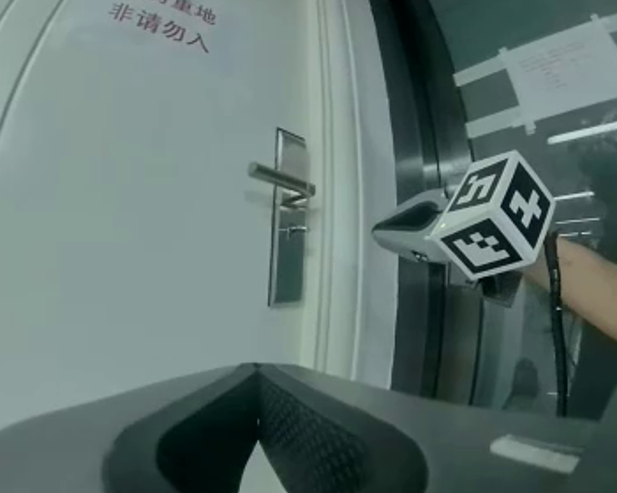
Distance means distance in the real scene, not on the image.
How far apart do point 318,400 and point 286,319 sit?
0.403 m

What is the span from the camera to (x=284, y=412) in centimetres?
8.6

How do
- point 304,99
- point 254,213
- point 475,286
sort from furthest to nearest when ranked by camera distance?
point 304,99
point 254,213
point 475,286

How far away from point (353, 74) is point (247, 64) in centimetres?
28.5

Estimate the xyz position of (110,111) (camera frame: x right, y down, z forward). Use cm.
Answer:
(-26.7, -18.9, 27.6)

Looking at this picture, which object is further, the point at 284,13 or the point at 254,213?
the point at 284,13

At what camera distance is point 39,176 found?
21.6 cm

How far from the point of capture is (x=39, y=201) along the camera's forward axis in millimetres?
218

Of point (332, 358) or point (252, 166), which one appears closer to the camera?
point (252, 166)

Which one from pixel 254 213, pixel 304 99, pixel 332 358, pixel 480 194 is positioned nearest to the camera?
pixel 480 194

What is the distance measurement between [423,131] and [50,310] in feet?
2.943

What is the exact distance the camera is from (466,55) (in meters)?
0.696

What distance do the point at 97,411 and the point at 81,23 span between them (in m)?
0.504

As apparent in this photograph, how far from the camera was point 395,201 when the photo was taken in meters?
0.708

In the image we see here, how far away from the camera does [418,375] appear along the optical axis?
0.616 metres

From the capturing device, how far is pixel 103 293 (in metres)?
0.271

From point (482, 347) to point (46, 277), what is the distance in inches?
35.16

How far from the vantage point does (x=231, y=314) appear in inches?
15.66

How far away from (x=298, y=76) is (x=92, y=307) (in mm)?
592

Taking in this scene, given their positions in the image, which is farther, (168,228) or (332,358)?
(332,358)

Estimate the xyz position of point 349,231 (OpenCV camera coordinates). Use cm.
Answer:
(8.3, -3.0, 53.3)

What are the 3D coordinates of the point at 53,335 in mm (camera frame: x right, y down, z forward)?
(-301, 114, 223)

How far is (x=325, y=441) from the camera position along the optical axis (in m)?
0.070
